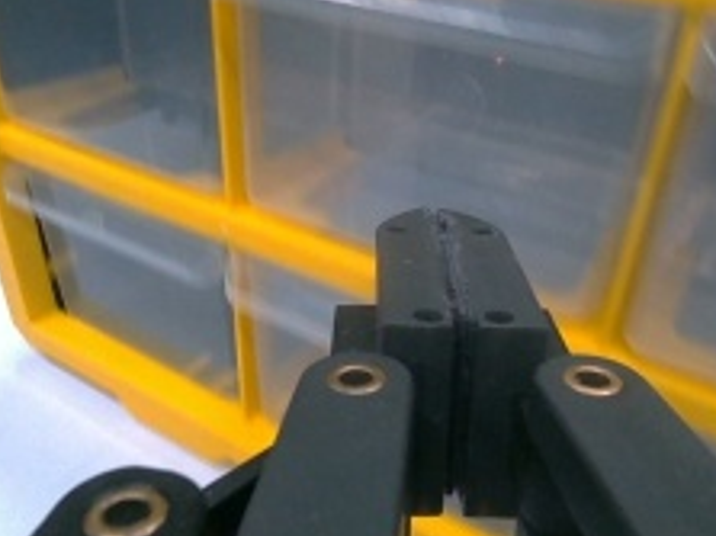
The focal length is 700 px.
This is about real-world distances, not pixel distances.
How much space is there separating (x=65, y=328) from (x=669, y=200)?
268mm

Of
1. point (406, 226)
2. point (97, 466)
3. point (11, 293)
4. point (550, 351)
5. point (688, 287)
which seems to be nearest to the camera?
point (550, 351)

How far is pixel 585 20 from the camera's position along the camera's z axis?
0.462ft

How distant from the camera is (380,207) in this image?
0.198 m

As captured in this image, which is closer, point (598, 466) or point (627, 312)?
point (598, 466)

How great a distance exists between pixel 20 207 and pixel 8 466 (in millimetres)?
106

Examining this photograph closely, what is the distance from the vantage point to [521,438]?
0.083 m

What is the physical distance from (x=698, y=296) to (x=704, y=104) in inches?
1.82

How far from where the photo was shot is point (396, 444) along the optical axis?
0.065 m

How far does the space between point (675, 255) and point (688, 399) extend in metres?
0.036

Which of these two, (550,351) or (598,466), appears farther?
(550,351)

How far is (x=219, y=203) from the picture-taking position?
0.752ft

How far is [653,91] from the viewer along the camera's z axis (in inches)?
5.53

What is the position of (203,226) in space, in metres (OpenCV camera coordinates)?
(-0.050, -0.014, 0.231)

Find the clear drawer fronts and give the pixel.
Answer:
(454, 110)

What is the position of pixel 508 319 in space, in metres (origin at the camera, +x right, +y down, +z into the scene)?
(0.019, 0.006, 0.085)

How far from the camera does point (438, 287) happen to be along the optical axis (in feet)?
0.302

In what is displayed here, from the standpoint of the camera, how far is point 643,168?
15.0cm
